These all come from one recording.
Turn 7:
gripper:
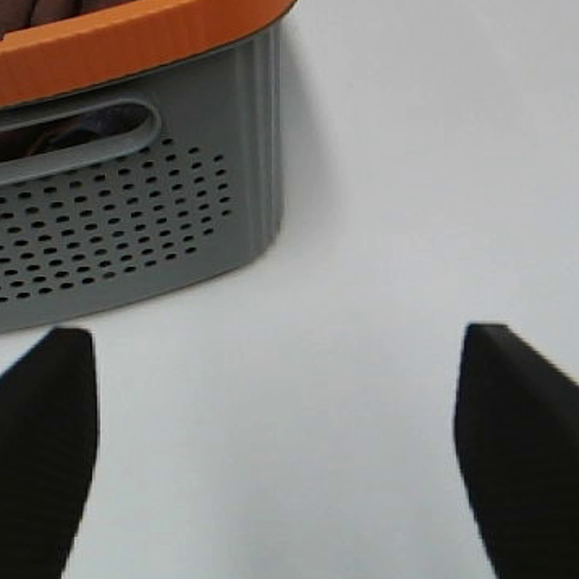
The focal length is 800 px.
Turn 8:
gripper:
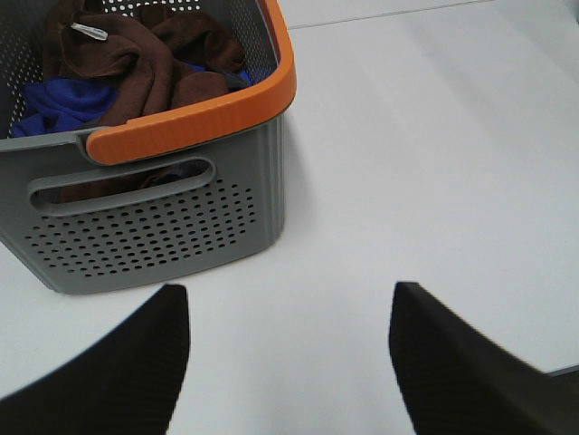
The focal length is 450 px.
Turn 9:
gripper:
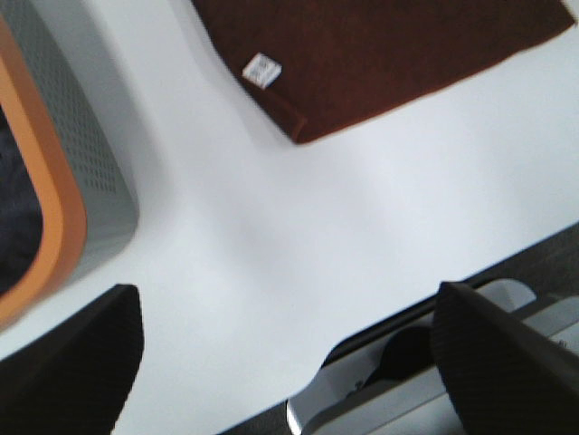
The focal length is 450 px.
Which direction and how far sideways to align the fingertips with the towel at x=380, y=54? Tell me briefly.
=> Should be 9.4 cm to the right.
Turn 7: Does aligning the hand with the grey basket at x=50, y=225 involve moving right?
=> no
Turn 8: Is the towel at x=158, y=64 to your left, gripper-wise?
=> yes
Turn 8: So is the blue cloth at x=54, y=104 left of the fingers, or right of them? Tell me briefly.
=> Left, I think.
